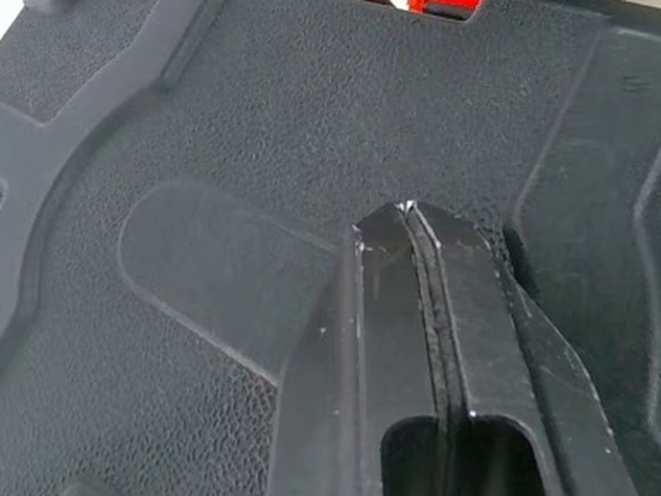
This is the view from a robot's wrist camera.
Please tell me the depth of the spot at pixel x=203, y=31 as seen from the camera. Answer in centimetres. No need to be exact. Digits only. 15
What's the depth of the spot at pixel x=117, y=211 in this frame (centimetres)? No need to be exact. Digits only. 14
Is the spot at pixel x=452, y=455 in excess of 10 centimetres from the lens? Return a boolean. False
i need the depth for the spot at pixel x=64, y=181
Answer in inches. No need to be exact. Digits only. 6
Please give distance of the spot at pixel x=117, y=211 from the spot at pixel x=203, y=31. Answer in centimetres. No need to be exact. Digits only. 5
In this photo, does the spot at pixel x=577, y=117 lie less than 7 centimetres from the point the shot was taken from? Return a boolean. False
